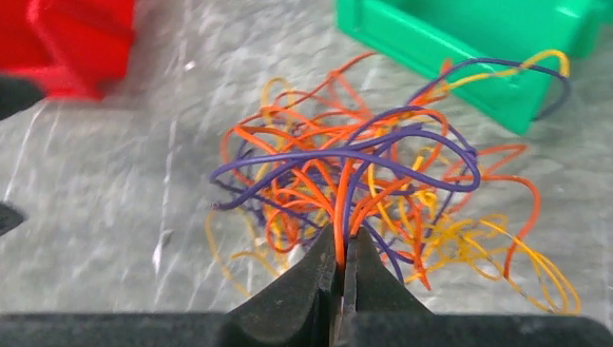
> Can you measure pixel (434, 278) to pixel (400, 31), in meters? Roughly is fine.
0.13 meters
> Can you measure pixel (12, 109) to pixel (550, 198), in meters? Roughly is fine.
0.28 meters
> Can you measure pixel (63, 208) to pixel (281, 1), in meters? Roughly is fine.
0.25 meters
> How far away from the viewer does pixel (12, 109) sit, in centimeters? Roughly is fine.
26 centimeters
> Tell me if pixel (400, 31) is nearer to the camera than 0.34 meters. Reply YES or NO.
YES
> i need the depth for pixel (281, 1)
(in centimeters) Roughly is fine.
32 centimeters
